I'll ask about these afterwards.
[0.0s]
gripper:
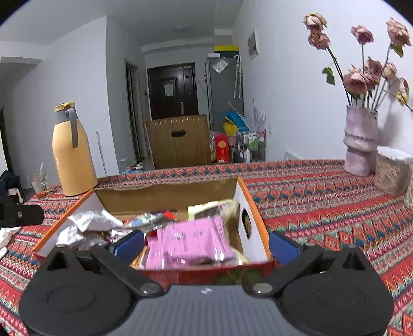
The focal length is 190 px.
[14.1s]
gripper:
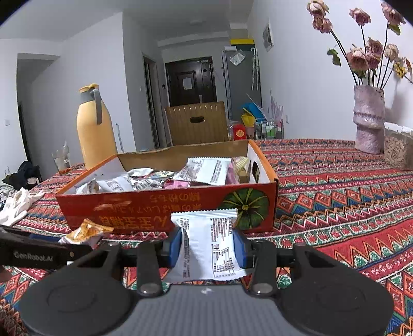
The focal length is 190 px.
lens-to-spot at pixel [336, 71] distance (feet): 2.5
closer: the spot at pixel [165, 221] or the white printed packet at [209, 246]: white printed packet at [209, 246]
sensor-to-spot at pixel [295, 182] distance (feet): 1.1
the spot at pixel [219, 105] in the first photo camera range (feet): 9.3
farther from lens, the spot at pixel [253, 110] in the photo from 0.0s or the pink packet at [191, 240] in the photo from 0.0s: spot at pixel [253, 110] in the photo from 0.0s
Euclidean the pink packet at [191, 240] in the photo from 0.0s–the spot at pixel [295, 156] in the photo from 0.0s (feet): 4.3
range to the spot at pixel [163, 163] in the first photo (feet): 3.8
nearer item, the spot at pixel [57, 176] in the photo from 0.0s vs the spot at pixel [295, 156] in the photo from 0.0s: spot at pixel [295, 156] in the photo from 0.0s
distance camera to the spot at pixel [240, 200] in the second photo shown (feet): 0.7
